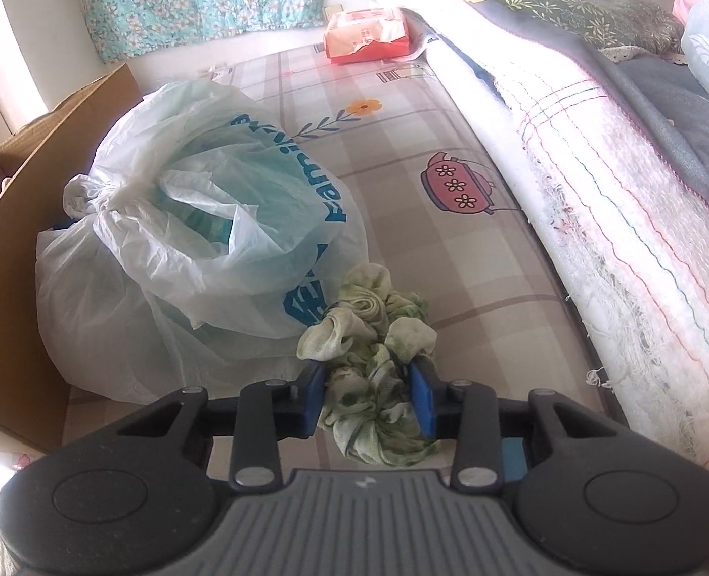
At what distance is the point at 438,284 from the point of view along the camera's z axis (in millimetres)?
214

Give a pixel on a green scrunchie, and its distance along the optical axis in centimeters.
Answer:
(370, 349), 13.9 centimeters

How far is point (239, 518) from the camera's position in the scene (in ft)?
0.158

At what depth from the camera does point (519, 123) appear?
0.846ft

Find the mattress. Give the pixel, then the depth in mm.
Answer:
[410,247], 235 mm

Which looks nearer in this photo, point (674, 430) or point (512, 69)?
point (674, 430)

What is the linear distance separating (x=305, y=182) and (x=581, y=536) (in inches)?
7.95

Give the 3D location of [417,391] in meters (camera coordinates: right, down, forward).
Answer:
(0.019, 0.031, 0.111)

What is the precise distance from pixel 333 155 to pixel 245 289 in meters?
0.194

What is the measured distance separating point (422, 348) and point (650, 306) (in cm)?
11.5

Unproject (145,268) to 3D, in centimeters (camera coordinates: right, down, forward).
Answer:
(-9.6, -0.9, 15.5)

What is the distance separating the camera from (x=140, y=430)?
0.072 metres

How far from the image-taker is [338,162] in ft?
1.004

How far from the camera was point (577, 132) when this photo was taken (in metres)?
0.204

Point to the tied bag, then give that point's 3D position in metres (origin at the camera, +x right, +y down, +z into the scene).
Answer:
(199, 231), at (-0.074, -0.026, 0.169)

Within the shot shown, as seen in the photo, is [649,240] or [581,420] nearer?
[581,420]

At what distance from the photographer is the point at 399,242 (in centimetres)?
23.9

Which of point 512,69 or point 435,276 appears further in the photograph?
point 512,69

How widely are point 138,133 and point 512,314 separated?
0.759ft

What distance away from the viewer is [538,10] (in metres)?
0.338
